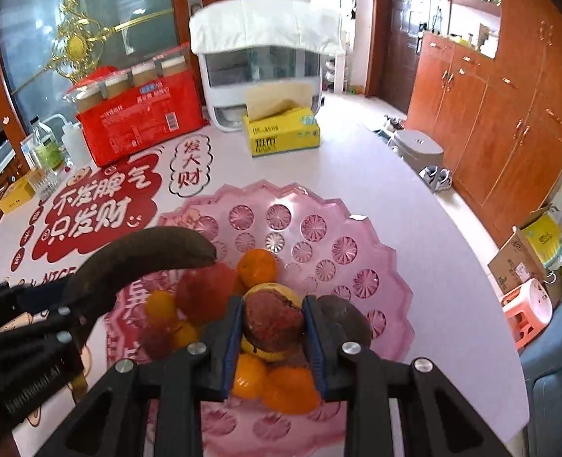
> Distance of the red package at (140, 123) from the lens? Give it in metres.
0.439
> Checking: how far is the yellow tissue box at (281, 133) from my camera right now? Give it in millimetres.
410
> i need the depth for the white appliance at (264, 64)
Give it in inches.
16.2
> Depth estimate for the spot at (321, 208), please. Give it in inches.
10.5
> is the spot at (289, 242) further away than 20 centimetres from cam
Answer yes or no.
Yes
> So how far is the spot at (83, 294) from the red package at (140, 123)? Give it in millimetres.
472
